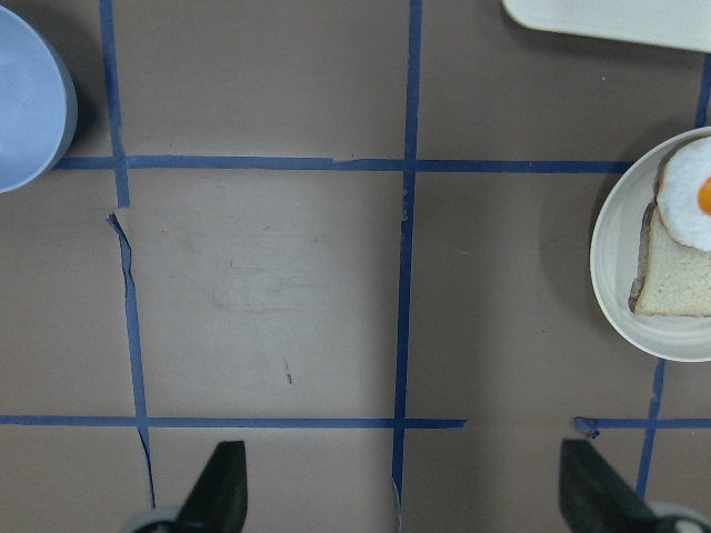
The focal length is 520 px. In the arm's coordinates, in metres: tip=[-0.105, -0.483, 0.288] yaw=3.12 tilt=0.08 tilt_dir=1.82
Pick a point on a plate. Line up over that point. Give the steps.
Plate: at (670, 338)
Spot straight below the gripper: (368, 272)
Gap right in the image ≈ 0.267 m
Gap up in the image ≈ -0.064 m
Image right, in the arm's axes = (cos(yaw), sin(yaw)) = (cos(3.12), sin(3.12)) = (-1.000, 0.022)
Image up, in the arm's axes = (-sin(yaw), cos(yaw)) = (-0.022, -1.000)
Move = gap right × image right + gap up × image up = 0.267 × (-1.000, 0.022) + (-0.064) × (-0.022, -1.000) = (-0.266, 0.070) m
New position = tip + move = (-0.105, -0.483) + (-0.266, 0.070) = (-0.371, -0.413) m
Length of the move = √((-0.266)² + 0.070²) = 0.275 m
Already lined up (within 0.02 m)? 0.275 ≥ 0.02, so no
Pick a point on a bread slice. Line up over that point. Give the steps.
Bread slice: at (672, 283)
Spot straight below the gripper: (368, 272)
Gap right in the image ≈ 0.258 m
Gap up in the image ≈ -0.012 m
Image right, in the arm's axes = (cos(yaw), sin(yaw)) = (cos(3.12), sin(3.12)) = (-1.000, 0.022)
Image up, in the arm's axes = (-sin(yaw), cos(yaw)) = (-0.022, -1.000)
Move = gap right × image right + gap up × image up = 0.258 × (-1.000, 0.022) + (-0.012) × (-0.022, -1.000) = (-0.258, 0.018) m
New position = tip + move = (-0.105, -0.483) + (-0.258, 0.018) = (-0.363, -0.465) m
Length of the move = √((-0.258)² + 0.018²) = 0.259 m
Already lined up (within 0.02 m)? 0.259 ≥ 0.02, so no
